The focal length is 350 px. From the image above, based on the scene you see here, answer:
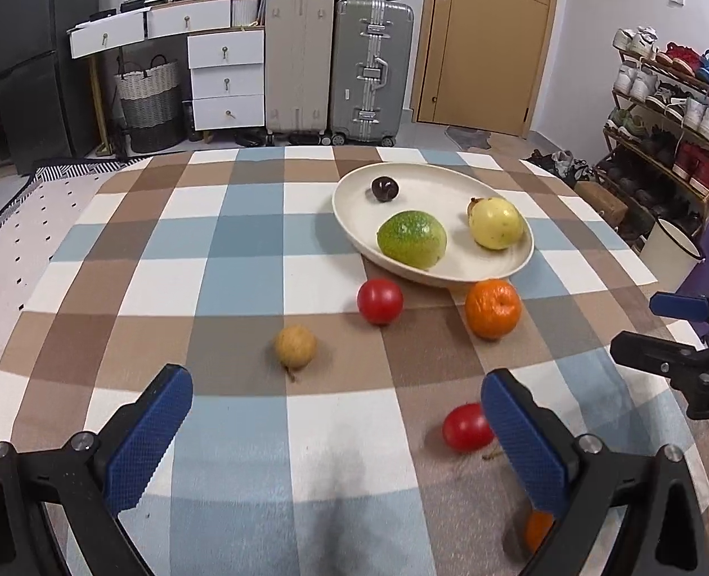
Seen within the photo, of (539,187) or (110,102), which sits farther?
(110,102)

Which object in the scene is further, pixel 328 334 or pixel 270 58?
pixel 270 58

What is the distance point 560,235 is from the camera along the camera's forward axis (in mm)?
360

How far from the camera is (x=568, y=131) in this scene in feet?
5.849

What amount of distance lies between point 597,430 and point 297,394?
211mm

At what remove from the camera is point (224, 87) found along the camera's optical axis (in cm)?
128.4

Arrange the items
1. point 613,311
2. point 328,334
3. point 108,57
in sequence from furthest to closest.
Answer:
1. point 108,57
2. point 613,311
3. point 328,334

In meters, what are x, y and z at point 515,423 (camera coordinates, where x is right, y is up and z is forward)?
(0.047, -0.039, 0.087)

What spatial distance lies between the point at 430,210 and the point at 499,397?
0.279m

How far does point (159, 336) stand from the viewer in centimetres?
21.0

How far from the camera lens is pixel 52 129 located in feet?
3.699

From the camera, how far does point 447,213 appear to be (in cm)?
35.2

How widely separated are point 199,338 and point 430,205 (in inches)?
10.43

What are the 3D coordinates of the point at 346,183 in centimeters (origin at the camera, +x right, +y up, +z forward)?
(-0.8, 10.4, 33.3)

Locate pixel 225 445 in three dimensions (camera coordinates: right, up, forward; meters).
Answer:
(-0.069, -0.088, 0.166)

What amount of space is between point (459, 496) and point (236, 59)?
5.273 feet

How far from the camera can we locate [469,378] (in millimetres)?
216

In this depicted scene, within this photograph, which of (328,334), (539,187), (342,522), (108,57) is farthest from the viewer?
(108,57)

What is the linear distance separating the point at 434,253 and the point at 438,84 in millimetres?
2072

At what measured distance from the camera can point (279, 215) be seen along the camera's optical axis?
0.325m

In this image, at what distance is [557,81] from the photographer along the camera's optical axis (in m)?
1.742

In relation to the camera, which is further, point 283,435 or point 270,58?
point 270,58

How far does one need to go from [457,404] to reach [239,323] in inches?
6.03
